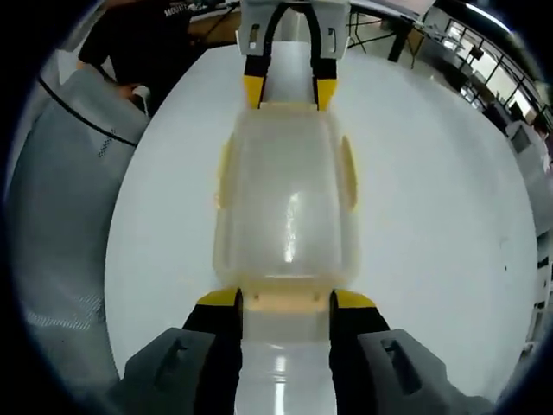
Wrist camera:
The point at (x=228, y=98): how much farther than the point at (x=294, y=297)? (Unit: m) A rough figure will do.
0.08 m.

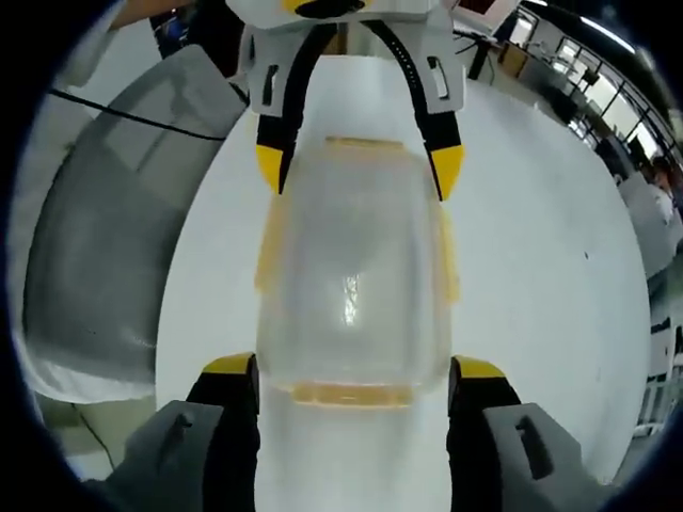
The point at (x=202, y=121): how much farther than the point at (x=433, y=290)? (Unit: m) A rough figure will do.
0.06 m.

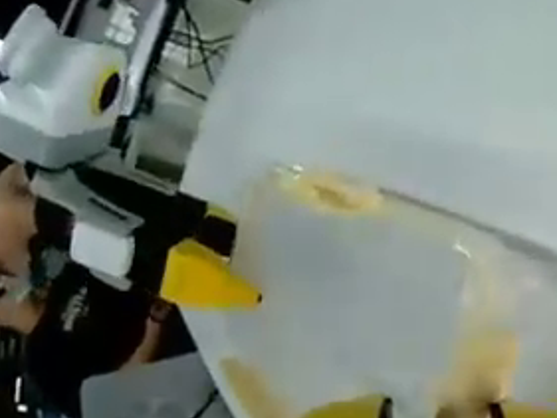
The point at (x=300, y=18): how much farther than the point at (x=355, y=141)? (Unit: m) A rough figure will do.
0.17 m.

